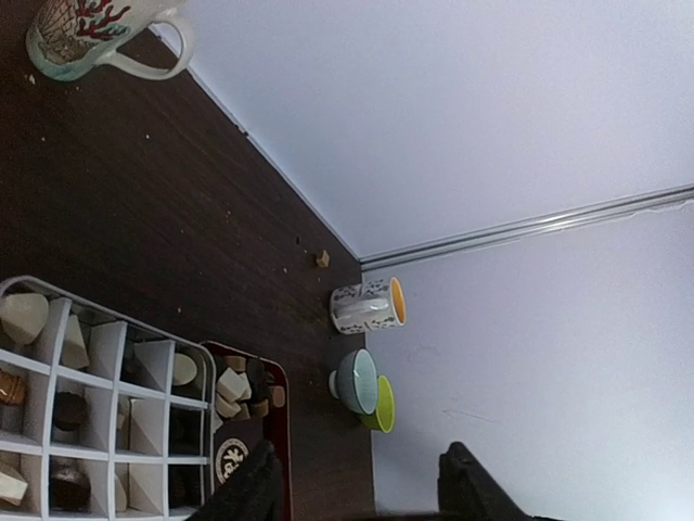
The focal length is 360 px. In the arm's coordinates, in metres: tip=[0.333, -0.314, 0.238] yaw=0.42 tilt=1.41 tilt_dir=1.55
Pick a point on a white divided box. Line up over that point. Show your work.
White divided box: pixel (136, 377)
Going straight down, the gripper lands at: (34, 429)
Gap right in the image: about 0.060 m
Gap up in the image: about 0.068 m
Image right, in the arm's axes = (cos(yaw), sin(yaw)) = (cos(0.42), sin(0.42)) = (0.913, 0.408)
Image up, in the arm's axes = (-sin(yaw), cos(yaw)) = (-0.408, 0.913)
Move = gap right * image right + gap up * image up = 0.060 * (0.913, 0.408) + 0.068 * (-0.408, 0.913) = (0.027, 0.087) m
New position = tip + move = (0.333, -0.314) + (0.027, 0.087) = (0.360, -0.227) m
Distance to move = sqrt(0.027^2 + 0.087^2) = 0.091 m
Already lined up (within 0.02 m)? 0.091 >= 0.02, so no
